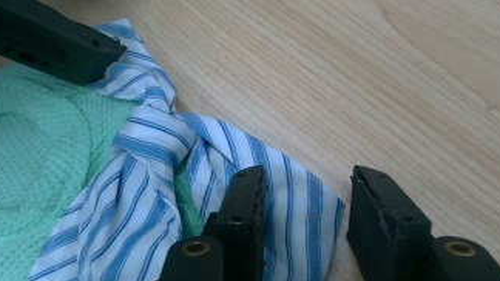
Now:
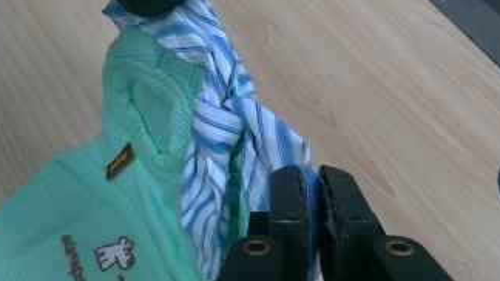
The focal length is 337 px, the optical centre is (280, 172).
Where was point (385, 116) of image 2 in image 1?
out of view
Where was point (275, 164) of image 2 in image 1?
moved
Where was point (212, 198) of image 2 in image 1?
moved
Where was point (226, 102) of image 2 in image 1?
moved
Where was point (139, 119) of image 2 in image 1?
moved
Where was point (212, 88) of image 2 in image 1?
moved
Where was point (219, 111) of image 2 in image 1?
moved
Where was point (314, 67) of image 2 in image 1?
out of view
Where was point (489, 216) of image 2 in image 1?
out of view
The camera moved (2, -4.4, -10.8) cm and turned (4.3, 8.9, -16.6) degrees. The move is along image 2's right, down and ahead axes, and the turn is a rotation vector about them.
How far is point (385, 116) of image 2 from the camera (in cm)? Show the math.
In image 1: out of view, so can't triangulate
Depth ≈ 28.6 cm
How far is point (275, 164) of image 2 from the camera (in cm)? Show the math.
In image 1: it moved, so can't triangulate
Depth ≈ 9.2 cm
